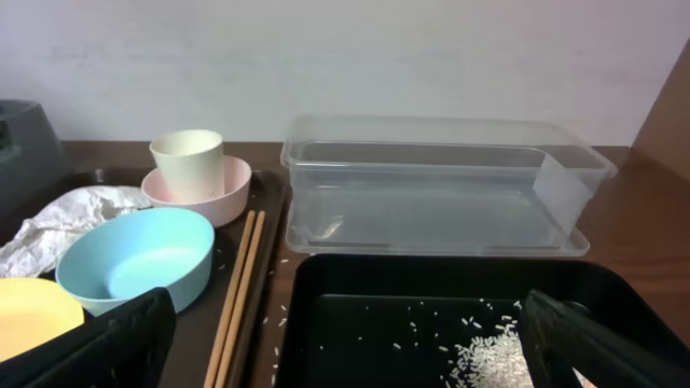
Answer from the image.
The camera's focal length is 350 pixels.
### The pink bowl @ 221,209: how far in front of the fingers, along the direction the hand points? In inches, please. Number only.
10.5

### Tell me which way, left or right, the TCP should go for the white tissue.
left

### Tell me the gap between the fingertips and the light blue bowl @ 145,252. In inches, please. Number only.
12.4

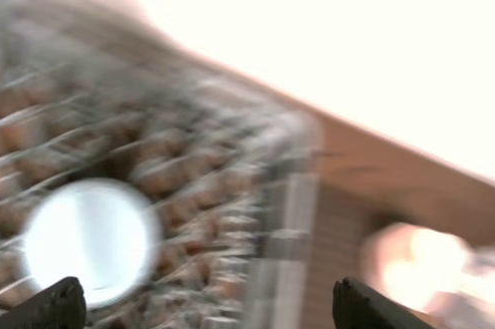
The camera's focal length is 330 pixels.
### The grey dish rack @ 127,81: how far in front of the fingers, along the direction the hand points? In inches, please. Number only.
12.3

### Tell me which way, left or right, the TCP should go for the grey dish rack.
left

